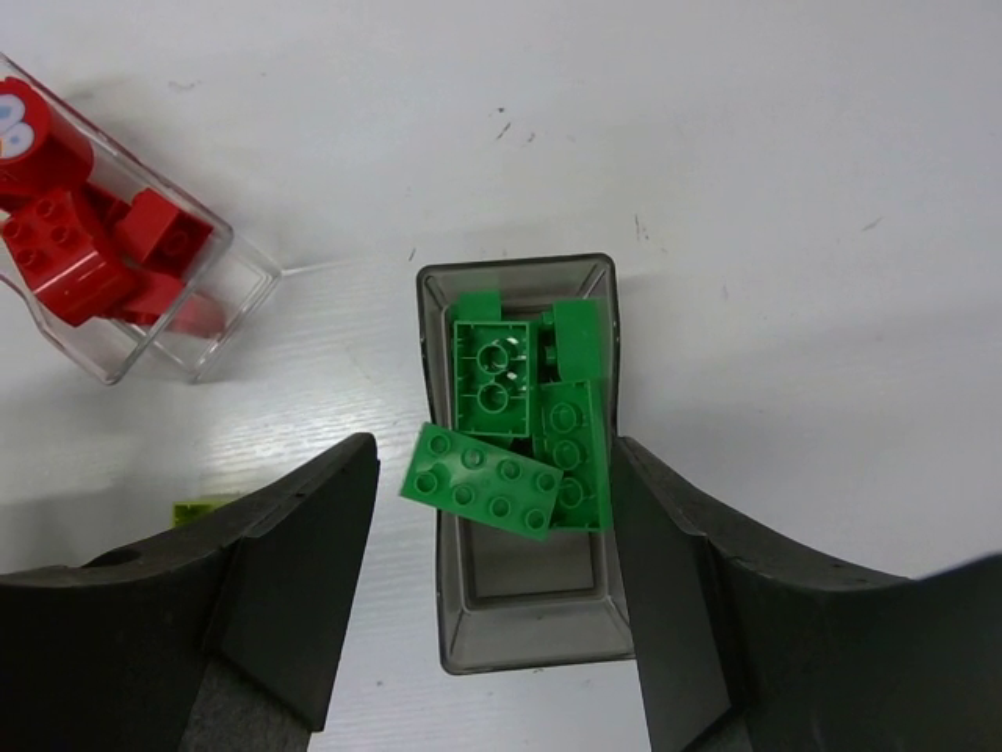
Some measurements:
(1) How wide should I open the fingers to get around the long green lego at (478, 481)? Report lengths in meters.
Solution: 0.030 m
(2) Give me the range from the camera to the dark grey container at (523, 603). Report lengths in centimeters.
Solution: 29.5 cm
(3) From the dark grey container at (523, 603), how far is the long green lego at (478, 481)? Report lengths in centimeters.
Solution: 8.3 cm
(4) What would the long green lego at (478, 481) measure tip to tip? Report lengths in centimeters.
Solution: 6.1 cm
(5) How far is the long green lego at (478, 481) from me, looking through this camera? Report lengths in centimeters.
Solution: 25.1 cm
